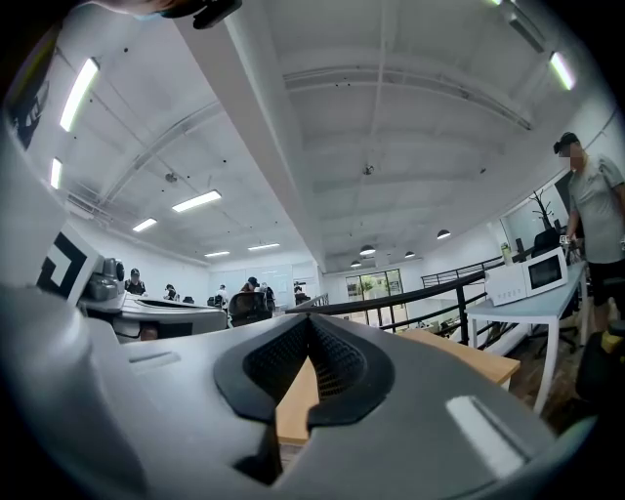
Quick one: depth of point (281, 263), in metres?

6.082

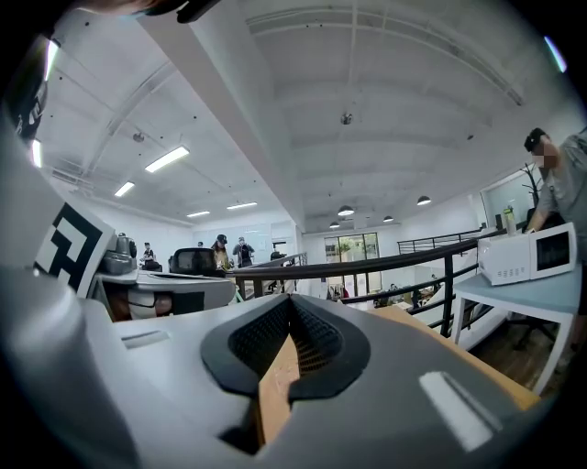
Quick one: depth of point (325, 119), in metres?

2.440

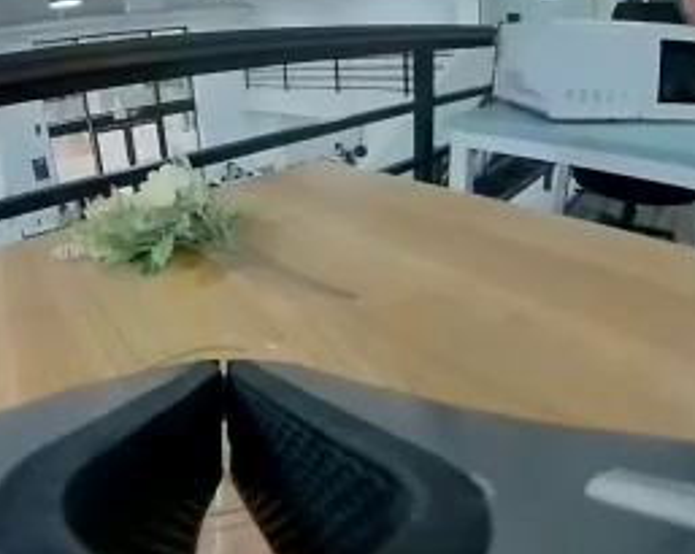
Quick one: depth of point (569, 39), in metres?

0.884

